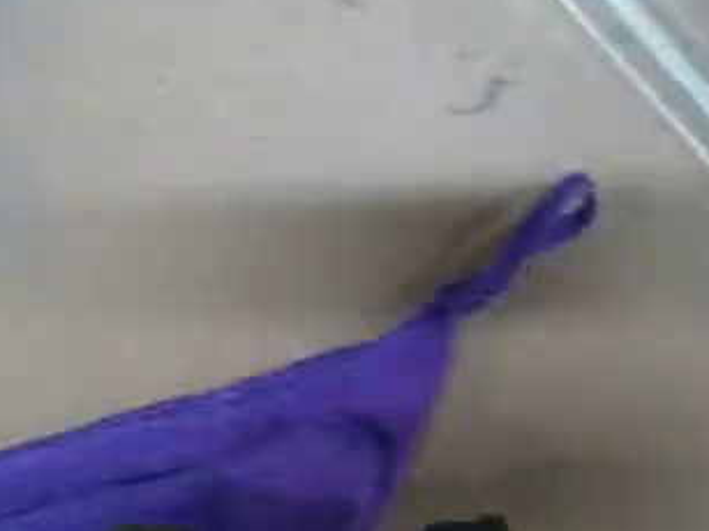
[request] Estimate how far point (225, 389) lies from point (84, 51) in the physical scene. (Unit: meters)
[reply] Roughly 0.085 m
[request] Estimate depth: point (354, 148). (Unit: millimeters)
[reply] Roughly 203 mm
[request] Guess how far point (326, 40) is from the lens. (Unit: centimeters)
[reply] Roughly 20.0 cm
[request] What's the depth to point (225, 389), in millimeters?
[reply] Roughly 213 mm
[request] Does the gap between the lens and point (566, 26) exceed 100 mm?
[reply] Yes
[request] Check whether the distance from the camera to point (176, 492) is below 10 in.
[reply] Yes
